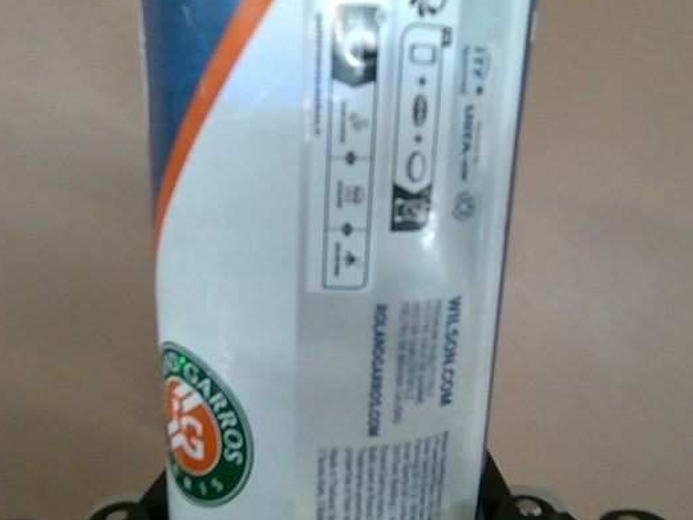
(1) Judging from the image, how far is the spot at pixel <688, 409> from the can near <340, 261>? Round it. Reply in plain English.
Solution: About 12 in.
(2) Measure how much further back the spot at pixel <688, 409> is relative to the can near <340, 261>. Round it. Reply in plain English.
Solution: Approximately 8 in.
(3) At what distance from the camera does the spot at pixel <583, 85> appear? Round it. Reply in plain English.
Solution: Close to 11 in.
